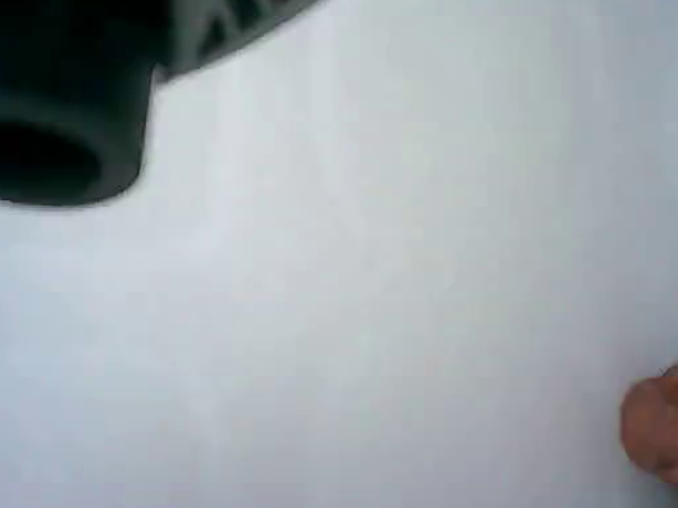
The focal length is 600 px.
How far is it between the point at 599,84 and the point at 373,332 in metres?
0.13

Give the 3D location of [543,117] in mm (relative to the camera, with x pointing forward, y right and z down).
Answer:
(231, 79, -53)

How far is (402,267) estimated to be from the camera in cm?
23.5

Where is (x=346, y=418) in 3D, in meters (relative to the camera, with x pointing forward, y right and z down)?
(0.240, 0.003, 0.066)

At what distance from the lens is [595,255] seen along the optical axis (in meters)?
0.24

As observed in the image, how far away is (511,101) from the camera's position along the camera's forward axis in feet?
0.76

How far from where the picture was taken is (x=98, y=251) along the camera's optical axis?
232 mm

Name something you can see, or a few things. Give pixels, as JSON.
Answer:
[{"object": "smooth black tubular sleeve", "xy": [25, 130]}]

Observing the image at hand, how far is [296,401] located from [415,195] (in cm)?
9.4

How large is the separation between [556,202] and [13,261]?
8.35 inches

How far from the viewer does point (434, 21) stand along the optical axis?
0.746 ft

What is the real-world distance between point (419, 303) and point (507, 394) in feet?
0.17

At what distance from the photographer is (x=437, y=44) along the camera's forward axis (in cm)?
22.8

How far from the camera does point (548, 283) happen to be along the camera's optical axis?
23.7 centimetres

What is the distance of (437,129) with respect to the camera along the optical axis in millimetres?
231
